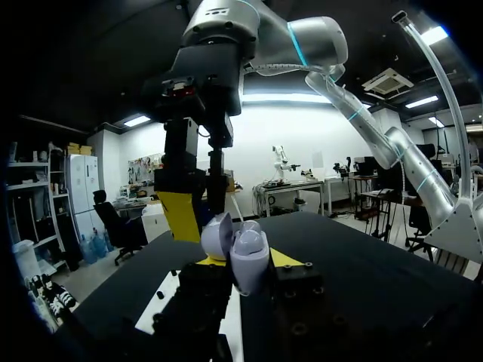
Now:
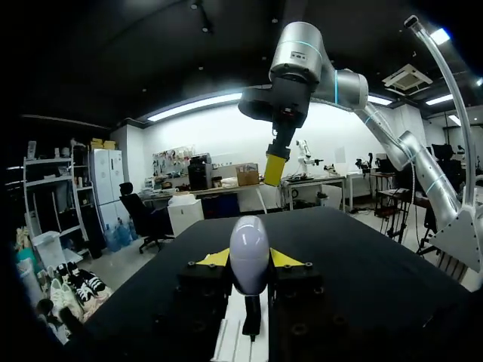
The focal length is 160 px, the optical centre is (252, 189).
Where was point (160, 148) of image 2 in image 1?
[135, 155]
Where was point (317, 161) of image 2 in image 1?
[294, 167]
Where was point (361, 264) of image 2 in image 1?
[358, 276]
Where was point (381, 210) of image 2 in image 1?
[361, 213]
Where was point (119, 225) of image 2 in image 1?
[95, 235]
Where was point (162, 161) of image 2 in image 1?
[137, 168]
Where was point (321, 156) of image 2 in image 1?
[298, 161]
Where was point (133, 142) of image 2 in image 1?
[110, 149]
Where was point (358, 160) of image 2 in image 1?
[336, 164]
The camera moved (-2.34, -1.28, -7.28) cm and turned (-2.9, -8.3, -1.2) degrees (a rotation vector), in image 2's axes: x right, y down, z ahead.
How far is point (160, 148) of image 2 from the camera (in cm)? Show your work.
In image 1: (135, 155)
Lens distortion: too large to triangulate
Depth ≈ 324.0 cm
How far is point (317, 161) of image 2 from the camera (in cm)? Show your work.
In image 1: (294, 167)
Lens distortion: small
Corrected for the turn = (294, 167) rotated by (2.9, 8.3, 1.2) degrees = (321, 159)
Shift in x = 321 − 317 = 4 px, too small to triangulate
Depth ≈ 250.7 cm
